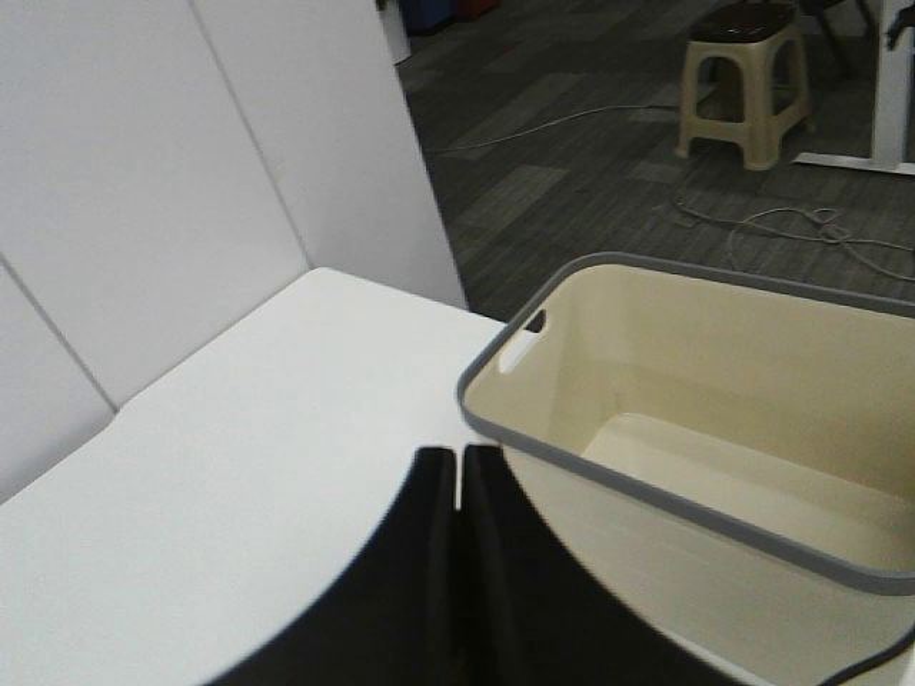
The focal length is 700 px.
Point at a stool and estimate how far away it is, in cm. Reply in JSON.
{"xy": [745, 35], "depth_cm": 245.3}
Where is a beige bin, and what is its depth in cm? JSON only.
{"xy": [704, 425], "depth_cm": 75.0}
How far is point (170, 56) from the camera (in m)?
1.020
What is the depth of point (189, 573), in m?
0.779
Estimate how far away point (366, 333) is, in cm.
106.6
